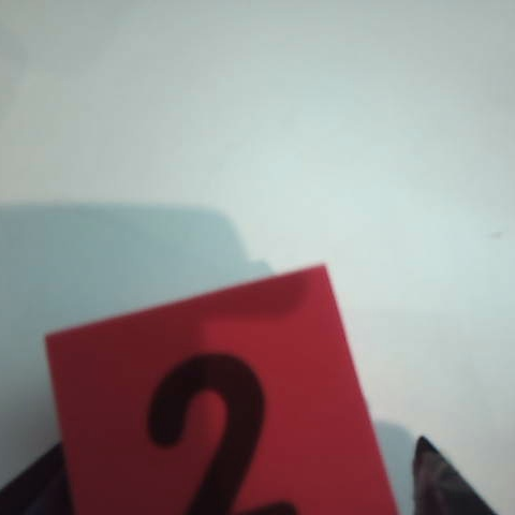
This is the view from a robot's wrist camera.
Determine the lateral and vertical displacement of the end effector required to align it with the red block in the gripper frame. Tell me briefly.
The offset is 0.4 cm left and 1.8 cm up.
